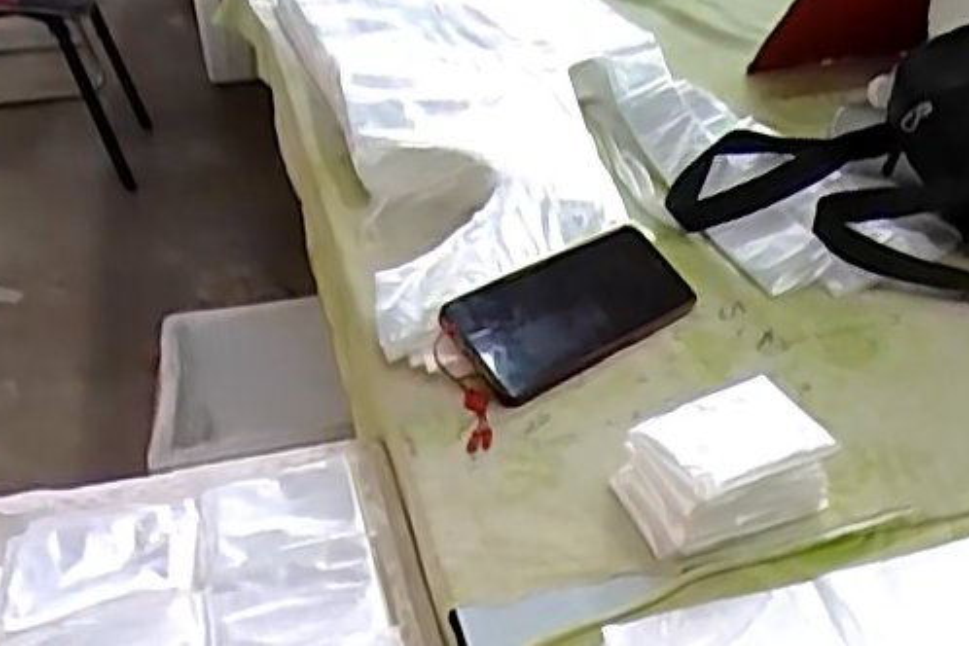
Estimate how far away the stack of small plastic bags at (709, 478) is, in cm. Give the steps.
Endpoints: (622, 507), (828, 430)
Physical size: about 11.3 cm
Size in pixels = sqrt((828 - 622)^2 + (507 - 430)^2) = 220 px
Focal length: about 1090 px
Distance from the camera = focal length * physical size / size in pixels = 1090 * 11.3 / 220 = 56.0 cm
